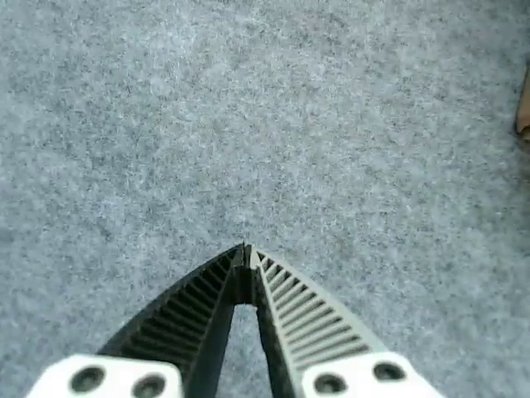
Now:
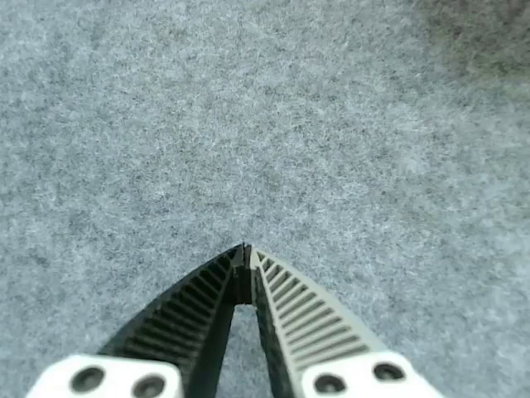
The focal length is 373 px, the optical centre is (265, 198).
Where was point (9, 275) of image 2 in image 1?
[68, 234]
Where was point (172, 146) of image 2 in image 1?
[268, 181]
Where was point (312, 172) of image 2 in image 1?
[382, 257]
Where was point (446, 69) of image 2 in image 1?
[522, 218]
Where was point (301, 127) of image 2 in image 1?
[386, 213]
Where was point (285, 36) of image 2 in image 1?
[399, 131]
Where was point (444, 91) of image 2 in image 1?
[514, 236]
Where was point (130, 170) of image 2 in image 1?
[222, 186]
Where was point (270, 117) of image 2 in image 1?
[362, 193]
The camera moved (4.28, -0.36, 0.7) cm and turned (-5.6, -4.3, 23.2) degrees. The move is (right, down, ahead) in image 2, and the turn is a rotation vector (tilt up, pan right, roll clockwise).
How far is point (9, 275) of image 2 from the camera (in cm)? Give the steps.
Match in image 1: (68, 234)
Lens distortion: small
Without the rotation = (68, 234) rotated by (5.6, 4.3, -23.2) degrees = (125, 263)
Shift in x = 125 - 9 = 116 px
Pixels from centre = 125 - 265 = -140 px
Depth = (focal length * move right - pixels from centre * move ahead) / shift = (373 * 4.28 - (-140) * 0.7) / 116 = (1596.44 - (-98)) / 116 = 1694.44 / 116 = 14.6 cm
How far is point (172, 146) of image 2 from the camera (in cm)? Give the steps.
Match in image 1: (268, 181)
Lens distortion: small
Without the rotation = (268, 181) rotated by (5.6, 4.3, -23.2) degrees = (281, 140)
Shift in x = 281 - 172 = 109 px
Pixels from centre = 281 - 265 = 16 px
Depth = (focal length * move right - pixels from centre * move ahead) / shift = (373 * 4.28 - 16 * 0.7) / 109 = (1596.44 - 11.2) / 109 = 1585.24 / 109 = 14.5 cm
